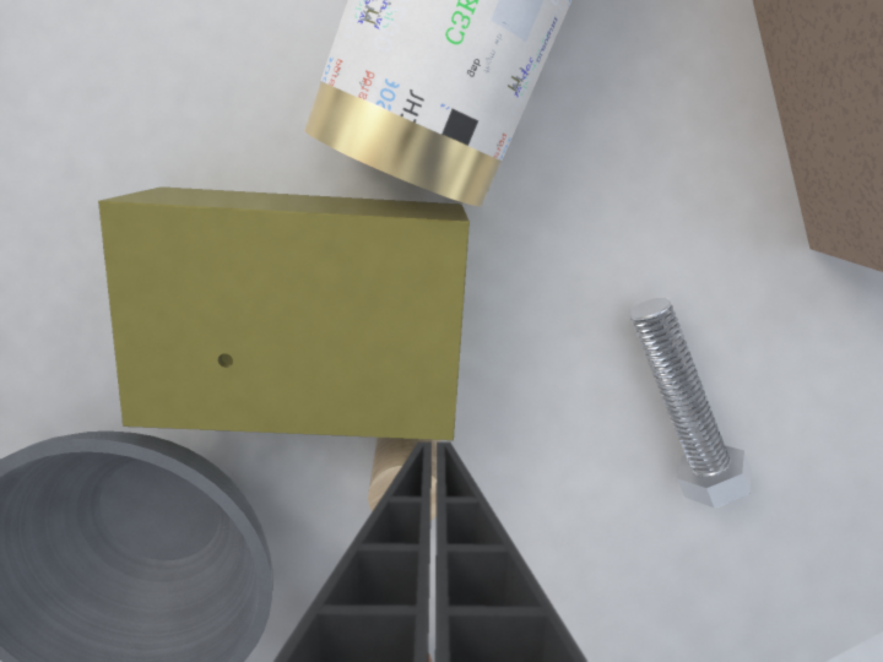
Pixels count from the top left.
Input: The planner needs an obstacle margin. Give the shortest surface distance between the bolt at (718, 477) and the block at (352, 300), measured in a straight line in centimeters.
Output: 6.5 cm
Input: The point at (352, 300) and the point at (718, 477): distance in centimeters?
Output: 15.9 cm
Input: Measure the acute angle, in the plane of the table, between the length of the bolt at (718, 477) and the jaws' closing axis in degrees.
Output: 64°
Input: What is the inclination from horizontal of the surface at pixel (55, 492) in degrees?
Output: 51°
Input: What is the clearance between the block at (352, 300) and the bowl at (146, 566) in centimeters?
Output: 0.5 cm
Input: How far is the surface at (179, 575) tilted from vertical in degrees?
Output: 44°
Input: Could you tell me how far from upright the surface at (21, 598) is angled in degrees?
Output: 28°
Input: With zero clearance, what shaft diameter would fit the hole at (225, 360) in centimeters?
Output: 0.5 cm
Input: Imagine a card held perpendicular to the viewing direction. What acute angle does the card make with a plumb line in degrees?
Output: 72°
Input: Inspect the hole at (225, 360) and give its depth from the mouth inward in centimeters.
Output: 0.3 cm
